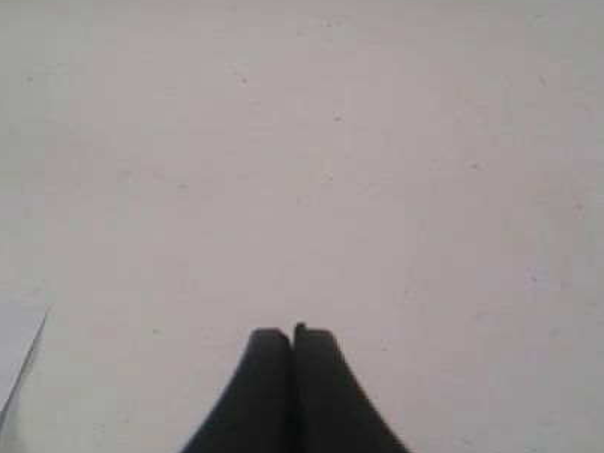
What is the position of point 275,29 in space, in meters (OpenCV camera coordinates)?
(-0.015, -0.113, 0.418)

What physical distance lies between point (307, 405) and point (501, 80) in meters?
0.338

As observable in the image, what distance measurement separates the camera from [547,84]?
39.8 centimetres

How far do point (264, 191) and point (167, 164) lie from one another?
0.048 metres

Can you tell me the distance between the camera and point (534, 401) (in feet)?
0.865

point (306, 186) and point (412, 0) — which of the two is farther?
point (412, 0)

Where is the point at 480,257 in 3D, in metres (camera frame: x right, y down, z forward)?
(0.074, 0.013, 0.309)

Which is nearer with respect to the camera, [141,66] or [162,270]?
[162,270]

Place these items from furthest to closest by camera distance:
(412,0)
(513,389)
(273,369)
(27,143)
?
(412,0) → (27,143) → (513,389) → (273,369)

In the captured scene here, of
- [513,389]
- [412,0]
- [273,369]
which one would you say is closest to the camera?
[273,369]

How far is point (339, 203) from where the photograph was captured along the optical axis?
0.325 meters

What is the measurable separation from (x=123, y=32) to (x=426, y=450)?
0.917ft

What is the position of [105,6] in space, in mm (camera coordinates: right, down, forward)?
(-115, -128, 424)

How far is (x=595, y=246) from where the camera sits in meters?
0.318

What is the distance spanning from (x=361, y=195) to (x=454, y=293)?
6.3 cm

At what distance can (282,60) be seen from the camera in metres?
0.398

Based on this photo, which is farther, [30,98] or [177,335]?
[30,98]

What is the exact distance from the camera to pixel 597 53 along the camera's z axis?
421mm

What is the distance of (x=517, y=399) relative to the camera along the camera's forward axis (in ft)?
0.865

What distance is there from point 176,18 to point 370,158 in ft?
0.507

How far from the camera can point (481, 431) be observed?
0.254m

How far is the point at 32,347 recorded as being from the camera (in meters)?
0.265
